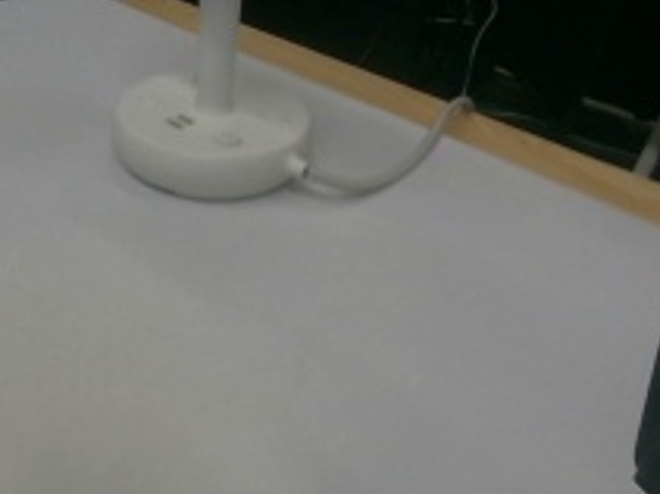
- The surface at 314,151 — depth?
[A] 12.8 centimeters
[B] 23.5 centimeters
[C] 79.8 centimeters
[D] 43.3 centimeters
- D
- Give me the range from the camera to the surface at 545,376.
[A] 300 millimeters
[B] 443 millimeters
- A
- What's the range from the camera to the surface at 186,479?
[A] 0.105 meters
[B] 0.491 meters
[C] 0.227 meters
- C
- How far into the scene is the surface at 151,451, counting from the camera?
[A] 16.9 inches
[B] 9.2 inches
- B
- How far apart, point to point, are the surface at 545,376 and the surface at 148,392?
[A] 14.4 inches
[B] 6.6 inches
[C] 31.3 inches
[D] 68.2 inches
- B
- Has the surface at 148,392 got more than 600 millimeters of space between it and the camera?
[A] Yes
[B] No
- B
